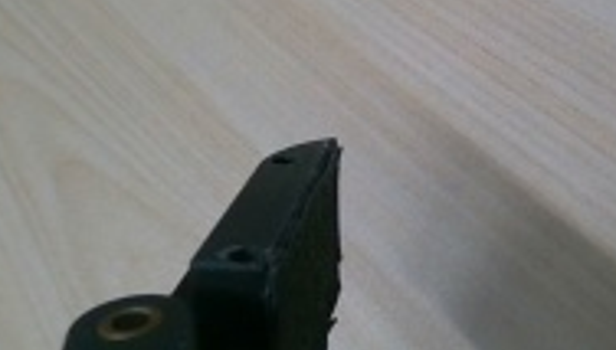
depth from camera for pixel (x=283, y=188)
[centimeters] It's about 8.7cm away.
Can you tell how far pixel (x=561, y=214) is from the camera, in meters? Roughly 0.114m.
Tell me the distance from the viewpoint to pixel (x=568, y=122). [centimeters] 11.8cm.
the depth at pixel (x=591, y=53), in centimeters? Somewhere near 11.9cm.
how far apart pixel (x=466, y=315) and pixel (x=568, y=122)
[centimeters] That's roughly 3.7cm.
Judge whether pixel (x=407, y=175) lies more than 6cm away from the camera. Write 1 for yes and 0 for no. 1
